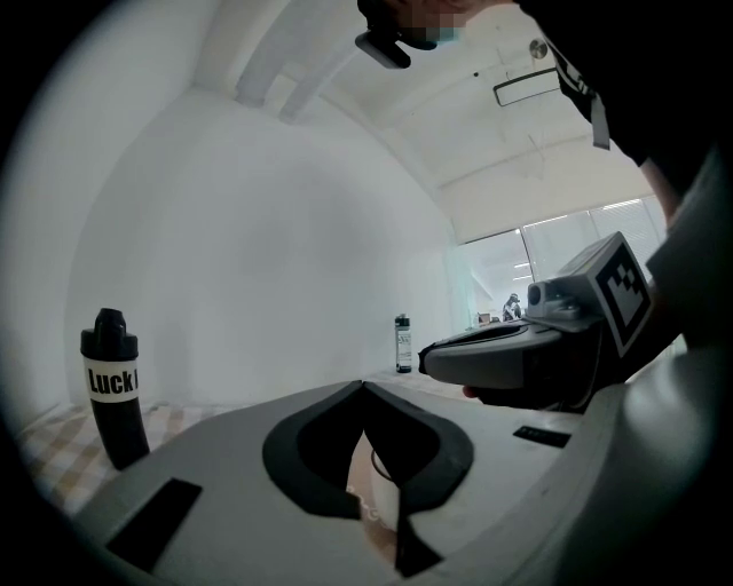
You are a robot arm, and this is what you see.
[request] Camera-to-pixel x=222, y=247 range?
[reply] 38.1cm.
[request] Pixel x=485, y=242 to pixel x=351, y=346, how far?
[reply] 253.1cm.
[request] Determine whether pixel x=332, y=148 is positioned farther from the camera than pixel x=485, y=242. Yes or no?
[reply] No.
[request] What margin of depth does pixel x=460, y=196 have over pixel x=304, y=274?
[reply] 162.6cm.
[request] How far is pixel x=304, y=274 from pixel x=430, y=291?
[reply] 93.7cm.
